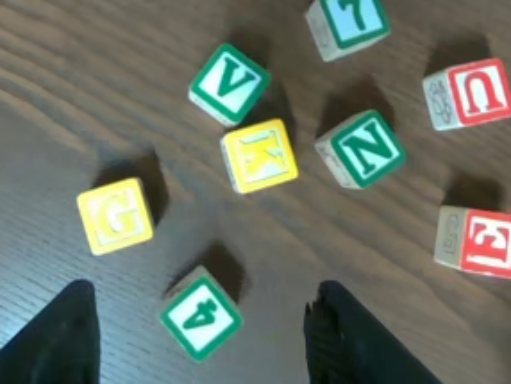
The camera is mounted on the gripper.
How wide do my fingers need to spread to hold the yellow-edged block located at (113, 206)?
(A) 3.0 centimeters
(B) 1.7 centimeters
(A)
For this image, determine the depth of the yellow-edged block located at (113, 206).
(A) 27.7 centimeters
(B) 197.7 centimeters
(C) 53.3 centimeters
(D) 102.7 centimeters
(A)
